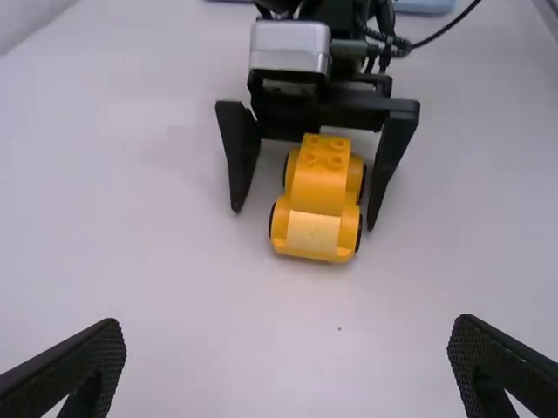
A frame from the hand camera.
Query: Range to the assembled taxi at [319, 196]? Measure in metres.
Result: 0.206
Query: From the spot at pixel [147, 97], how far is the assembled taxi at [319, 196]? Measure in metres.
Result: 0.245
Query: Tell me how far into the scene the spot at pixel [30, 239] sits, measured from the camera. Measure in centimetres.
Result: 24.6
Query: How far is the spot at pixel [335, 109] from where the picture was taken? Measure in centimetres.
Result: 22.9
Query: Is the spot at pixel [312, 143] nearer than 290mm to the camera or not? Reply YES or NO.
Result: YES
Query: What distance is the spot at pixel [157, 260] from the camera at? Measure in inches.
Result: 9.2
